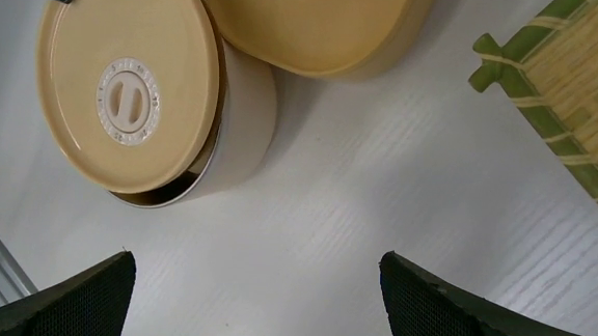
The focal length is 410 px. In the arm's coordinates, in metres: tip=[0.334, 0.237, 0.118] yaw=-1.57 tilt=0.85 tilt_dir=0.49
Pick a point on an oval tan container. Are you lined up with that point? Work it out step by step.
Oval tan container: at (320, 14)
Spot straight below the gripper: (340, 216)
Error right in the image ≈ 0.002 m
Error up in the image ≈ 0.099 m
Image right, in the arm's axes = (cos(yaw), sin(yaw)) = (cos(-1.57), sin(-1.57)) = (0.001, -1.000)
Image up, in the arm's axes = (-sin(yaw), cos(yaw)) = (1.000, 0.001)
Move = error right * image right + error up * image up = 0.002 * (0.001, -1.000) + 0.099 * (1.000, 0.001) = (0.099, -0.002) m
Target = tip + move = (0.334, 0.237) + (0.099, -0.002) = (0.433, 0.235) m
Distance to move = sqrt(0.099^2 + (-0.002)^2) = 0.099 m
Lined up (within 0.02 m)? 0.099 >= 0.02, so no
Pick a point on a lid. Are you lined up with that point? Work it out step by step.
Lid: at (128, 70)
Spot straight below the gripper: (340, 216)
Error right in the image ≈ -0.088 m
Error up in the image ≈ 0.077 m
Image right, in the arm's axes = (cos(yaw), sin(yaw)) = (cos(-1.57), sin(-1.57)) = (0.001, -1.000)
Image up, in the arm's axes = (-sin(yaw), cos(yaw)) = (1.000, 0.001)
Move = error right * image right + error up * image up = -0.088 * (0.001, -1.000) + 0.077 * (1.000, 0.001) = (0.077, 0.088) m
Target = tip + move = (0.334, 0.237) + (0.077, 0.088) = (0.411, 0.325) m
Distance to move = sqrt(0.077^2 + 0.088^2) = 0.117 m
Lined up (within 0.02 m)? 0.117 >= 0.02, so no
